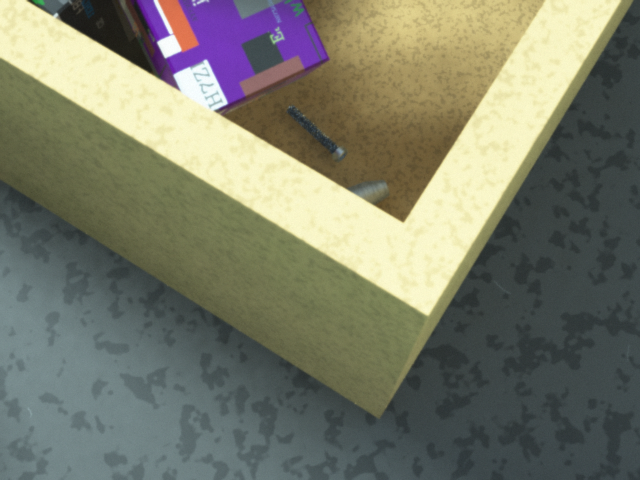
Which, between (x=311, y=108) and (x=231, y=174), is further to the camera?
(x=311, y=108)

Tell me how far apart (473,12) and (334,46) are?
0.057 m

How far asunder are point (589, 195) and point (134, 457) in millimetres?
190

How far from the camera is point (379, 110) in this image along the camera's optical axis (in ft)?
1.174

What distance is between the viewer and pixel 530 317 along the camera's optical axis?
0.337 meters

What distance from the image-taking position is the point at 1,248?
347 millimetres

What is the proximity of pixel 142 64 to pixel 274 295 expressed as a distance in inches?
6.04

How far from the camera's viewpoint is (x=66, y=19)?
0.968 ft

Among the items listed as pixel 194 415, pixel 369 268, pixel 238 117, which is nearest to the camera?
pixel 369 268

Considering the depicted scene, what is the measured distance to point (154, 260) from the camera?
30.5cm

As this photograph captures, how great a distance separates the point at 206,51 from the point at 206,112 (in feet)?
0.275

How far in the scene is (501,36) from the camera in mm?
366

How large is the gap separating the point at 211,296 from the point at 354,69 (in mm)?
115

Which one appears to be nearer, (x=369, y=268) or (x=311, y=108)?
(x=369, y=268)

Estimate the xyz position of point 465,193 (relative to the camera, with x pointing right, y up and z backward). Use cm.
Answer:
(2.6, 0.8, -17.1)

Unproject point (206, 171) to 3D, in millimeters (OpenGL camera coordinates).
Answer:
(-21, 13, -173)

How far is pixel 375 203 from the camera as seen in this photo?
341 millimetres

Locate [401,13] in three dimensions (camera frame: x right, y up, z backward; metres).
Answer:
(0.032, 0.089, -0.370)

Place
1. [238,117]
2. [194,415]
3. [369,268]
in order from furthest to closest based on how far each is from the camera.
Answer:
1. [238,117]
2. [194,415]
3. [369,268]

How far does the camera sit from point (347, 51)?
0.365 meters

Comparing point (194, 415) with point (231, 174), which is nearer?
point (231, 174)

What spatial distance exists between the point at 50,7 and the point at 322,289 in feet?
0.494

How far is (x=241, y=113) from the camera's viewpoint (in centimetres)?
35.8
